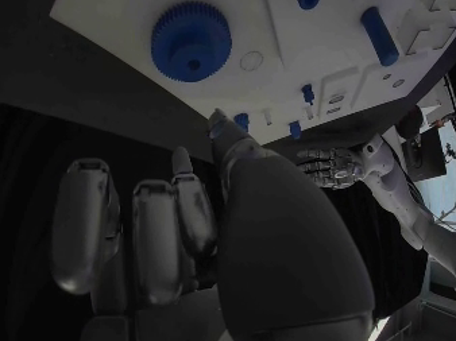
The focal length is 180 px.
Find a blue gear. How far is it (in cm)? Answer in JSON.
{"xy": [192, 39], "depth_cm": 10.3}
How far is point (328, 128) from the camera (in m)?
0.391
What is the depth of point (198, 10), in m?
0.093
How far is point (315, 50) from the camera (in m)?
0.141
